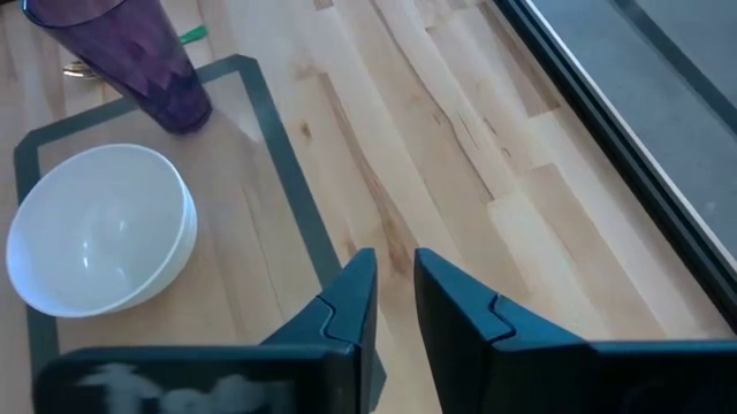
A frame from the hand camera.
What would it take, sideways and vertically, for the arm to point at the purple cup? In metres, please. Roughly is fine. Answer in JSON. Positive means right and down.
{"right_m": -0.20, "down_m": -0.08}
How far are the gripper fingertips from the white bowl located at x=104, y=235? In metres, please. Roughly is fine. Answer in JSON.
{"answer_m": 0.36}
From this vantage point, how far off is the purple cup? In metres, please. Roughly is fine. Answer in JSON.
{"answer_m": 0.28}
